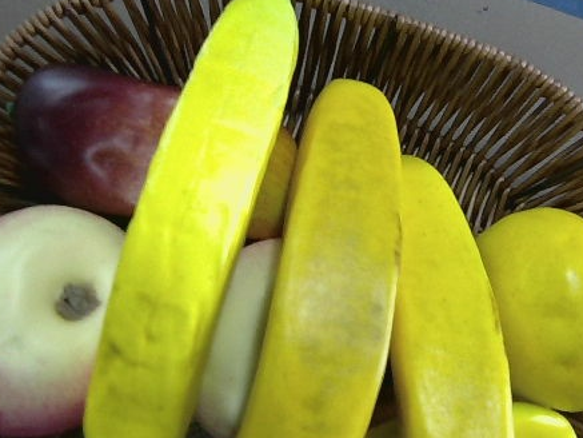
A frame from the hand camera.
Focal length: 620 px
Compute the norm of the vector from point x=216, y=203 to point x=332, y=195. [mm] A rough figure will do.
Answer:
39
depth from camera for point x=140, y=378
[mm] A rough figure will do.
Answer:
184
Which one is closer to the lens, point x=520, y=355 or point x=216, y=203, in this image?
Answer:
point x=216, y=203
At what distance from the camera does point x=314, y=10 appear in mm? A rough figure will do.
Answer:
257
